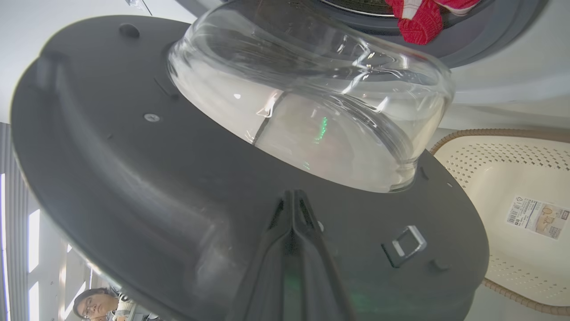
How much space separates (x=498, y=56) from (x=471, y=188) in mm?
338

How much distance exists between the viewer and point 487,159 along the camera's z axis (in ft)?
1.466

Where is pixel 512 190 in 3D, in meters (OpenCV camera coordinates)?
(0.446, 0.058, 0.408)

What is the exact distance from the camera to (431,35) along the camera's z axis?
0.955ft

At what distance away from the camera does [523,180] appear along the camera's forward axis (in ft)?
1.295

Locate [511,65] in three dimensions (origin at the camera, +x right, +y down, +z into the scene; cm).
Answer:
(26.7, -11.0, 24.2)

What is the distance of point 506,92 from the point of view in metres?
0.285

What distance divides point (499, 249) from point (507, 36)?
0.360 m

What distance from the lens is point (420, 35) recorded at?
299 millimetres

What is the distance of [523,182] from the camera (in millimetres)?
392

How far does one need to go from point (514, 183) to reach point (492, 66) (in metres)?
0.288

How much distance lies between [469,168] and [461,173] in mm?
21

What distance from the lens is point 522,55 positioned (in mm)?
218

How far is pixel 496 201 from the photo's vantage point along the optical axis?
42.9 centimetres
